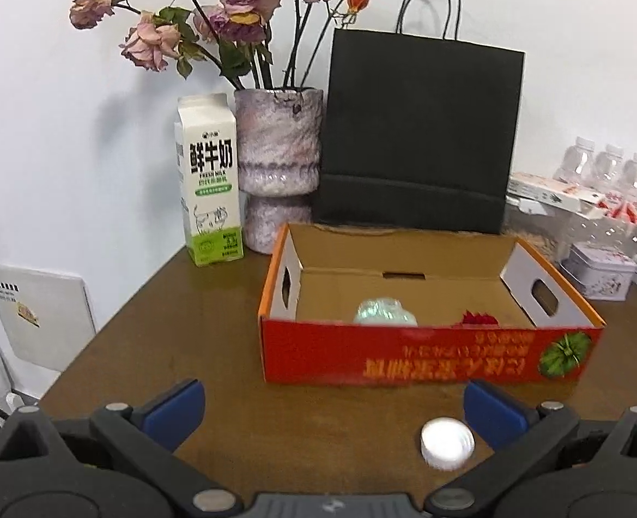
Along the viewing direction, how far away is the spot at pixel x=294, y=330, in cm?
about 31.9 centimetres
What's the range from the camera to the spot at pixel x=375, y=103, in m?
about 0.494 metres
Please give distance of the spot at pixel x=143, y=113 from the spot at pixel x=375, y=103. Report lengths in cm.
about 42.7 centimetres
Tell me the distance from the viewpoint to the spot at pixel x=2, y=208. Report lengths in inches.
about 31.3 inches
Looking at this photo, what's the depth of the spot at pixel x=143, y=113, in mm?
about 656 millimetres
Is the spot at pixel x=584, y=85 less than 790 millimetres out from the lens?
yes
